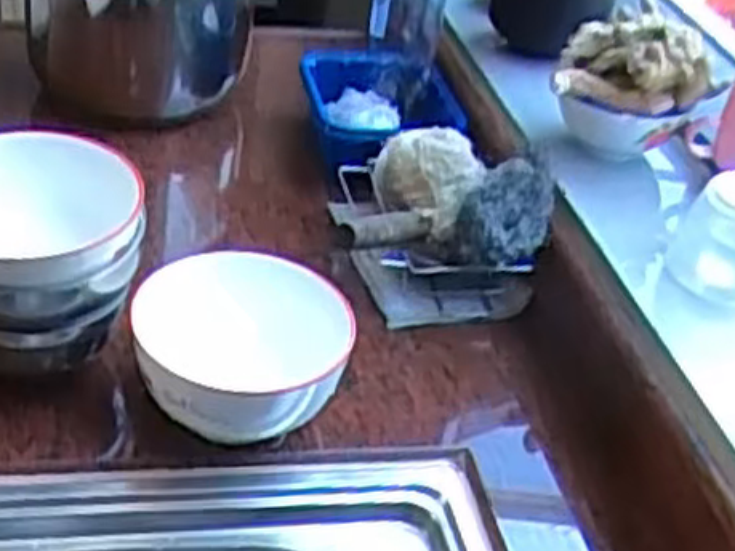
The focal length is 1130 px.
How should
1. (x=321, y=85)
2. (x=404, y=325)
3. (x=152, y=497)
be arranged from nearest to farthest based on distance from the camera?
(x=152, y=497) → (x=404, y=325) → (x=321, y=85)

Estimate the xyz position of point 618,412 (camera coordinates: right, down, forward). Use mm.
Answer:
(149, 81, 699)

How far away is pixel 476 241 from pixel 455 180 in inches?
1.91

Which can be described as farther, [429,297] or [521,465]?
[429,297]

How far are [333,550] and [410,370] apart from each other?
14.0 centimetres

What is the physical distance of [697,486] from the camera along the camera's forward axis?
0.621 metres

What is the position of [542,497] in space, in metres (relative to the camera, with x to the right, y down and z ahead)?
(0.098, 0.126, 0.664)

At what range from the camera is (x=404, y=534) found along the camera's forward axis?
0.671 m

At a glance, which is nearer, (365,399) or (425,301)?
(365,399)

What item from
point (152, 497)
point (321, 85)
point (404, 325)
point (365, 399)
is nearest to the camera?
point (152, 497)

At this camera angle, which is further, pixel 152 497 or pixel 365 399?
pixel 365 399

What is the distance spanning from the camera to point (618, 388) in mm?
698

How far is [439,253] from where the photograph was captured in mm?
806

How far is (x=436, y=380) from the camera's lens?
0.742 m

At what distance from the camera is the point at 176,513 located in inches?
25.56

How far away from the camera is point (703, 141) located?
2.660 feet

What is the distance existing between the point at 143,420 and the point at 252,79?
0.497m

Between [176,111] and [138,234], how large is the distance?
36.1 centimetres

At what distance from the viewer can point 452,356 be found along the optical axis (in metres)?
0.769

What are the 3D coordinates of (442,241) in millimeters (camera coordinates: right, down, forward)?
(52, -25, 806)

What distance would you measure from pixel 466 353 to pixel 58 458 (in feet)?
0.930

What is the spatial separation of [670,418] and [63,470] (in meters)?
0.344

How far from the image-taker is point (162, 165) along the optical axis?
37.09 inches
